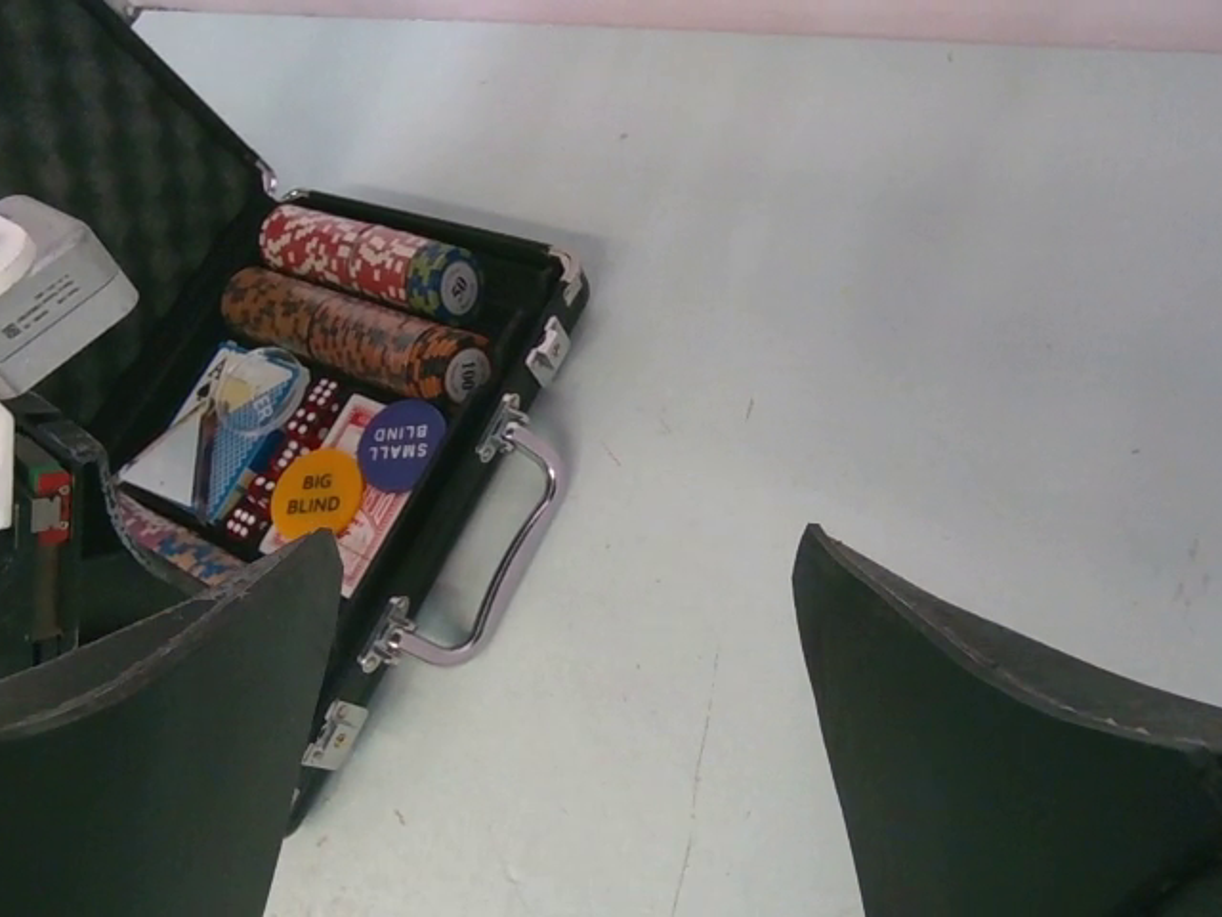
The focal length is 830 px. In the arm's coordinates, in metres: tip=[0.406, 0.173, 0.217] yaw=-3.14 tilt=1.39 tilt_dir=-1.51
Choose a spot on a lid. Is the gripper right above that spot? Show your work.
Lid: at (33, 104)
Going straight down, the gripper lands at: (726, 736)
Offset right in the picture ~ -0.285 m
Offset up in the picture ~ 0.279 m
Picture right, in the arm's axes = (cos(yaw), sin(yaw)) = (cos(-3.14), sin(-3.14)) = (-1.000, -0.002)
Picture up, in the arm's axes = (-sin(yaw), cos(yaw)) = (0.002, -1.000)
Move = offset right * picture right + offset up * picture up = -0.285 * (-1.000, -0.002) + 0.279 * (0.002, -1.000) = (0.286, -0.278) m
New position = tip + move = (0.406, 0.173) + (0.286, -0.278) = (0.692, -0.105) m
Distance to move = sqrt(0.286**2 + (-0.278)**2) = 0.399 m
Lined up (within 0.02 m)? 0.399 >= 0.02, so no
